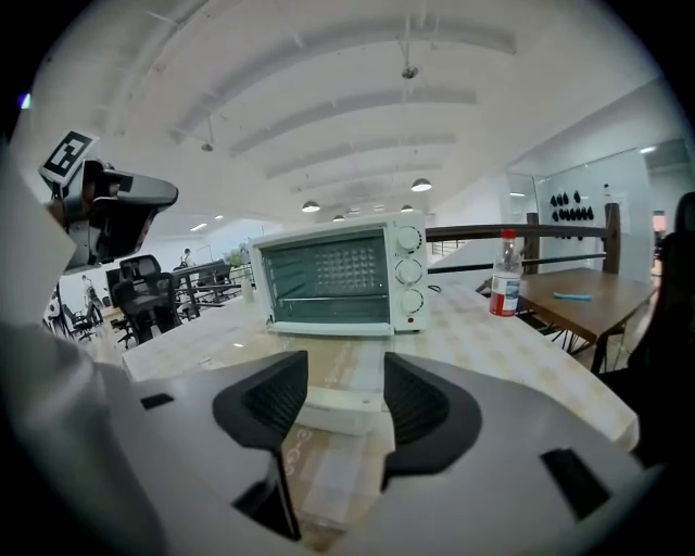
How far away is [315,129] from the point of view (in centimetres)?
285.3

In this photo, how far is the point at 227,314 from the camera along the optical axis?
2.014 feet

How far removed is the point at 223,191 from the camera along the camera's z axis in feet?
10.38

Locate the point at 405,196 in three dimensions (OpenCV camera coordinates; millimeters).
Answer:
(2146, -2996, 5737)

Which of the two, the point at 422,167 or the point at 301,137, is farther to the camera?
the point at 422,167

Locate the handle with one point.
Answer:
(341,411)

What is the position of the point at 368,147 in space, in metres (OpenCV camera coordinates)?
(0.488, -3.259, 3.558)

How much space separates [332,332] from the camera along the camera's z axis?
368mm

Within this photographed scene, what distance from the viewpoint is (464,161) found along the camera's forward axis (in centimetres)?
308.6

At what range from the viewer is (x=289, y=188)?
510.3cm

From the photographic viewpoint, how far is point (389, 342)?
0.34 meters

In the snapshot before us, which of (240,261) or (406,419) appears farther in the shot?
(240,261)

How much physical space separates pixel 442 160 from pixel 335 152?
10.302ft

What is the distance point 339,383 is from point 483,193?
444.4cm

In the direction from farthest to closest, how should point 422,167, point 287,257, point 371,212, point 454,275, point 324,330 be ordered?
point 371,212
point 422,167
point 454,275
point 287,257
point 324,330

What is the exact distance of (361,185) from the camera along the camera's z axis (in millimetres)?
5353

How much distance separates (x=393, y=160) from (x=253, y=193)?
13.626ft

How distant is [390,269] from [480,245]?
2.65 metres
